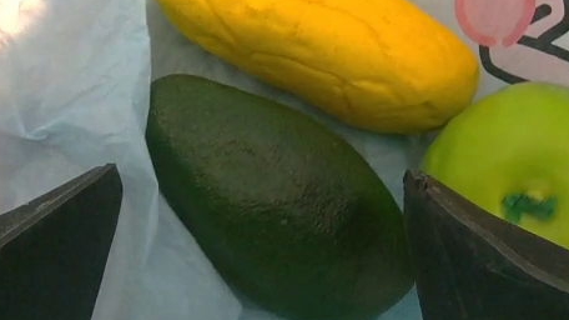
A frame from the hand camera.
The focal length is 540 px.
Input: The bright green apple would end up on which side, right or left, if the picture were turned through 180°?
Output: left
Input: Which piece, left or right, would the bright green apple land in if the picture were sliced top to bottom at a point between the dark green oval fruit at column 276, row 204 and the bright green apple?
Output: right
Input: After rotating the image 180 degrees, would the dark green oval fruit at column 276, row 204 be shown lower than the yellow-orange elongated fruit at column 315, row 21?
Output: no
